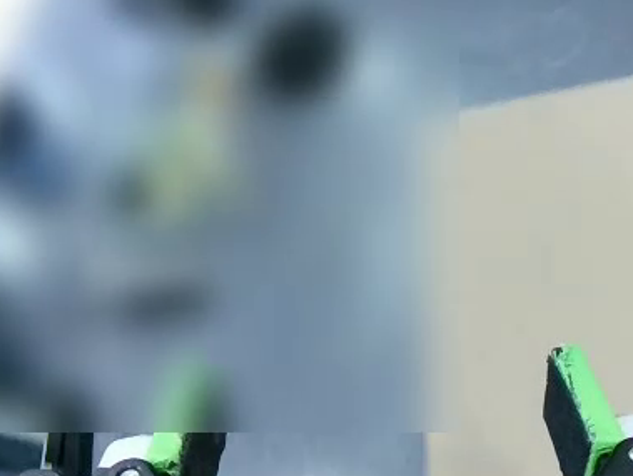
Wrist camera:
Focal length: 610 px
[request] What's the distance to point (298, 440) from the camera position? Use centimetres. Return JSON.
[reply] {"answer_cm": 151.9}
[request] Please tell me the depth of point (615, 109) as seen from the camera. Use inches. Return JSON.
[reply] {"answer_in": 18.9}
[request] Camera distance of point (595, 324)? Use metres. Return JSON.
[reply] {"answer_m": 0.420}
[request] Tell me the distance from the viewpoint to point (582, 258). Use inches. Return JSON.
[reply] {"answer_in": 17.6}
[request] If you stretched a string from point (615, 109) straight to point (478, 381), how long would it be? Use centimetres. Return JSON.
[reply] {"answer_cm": 26.6}
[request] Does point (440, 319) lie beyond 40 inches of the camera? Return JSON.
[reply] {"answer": false}
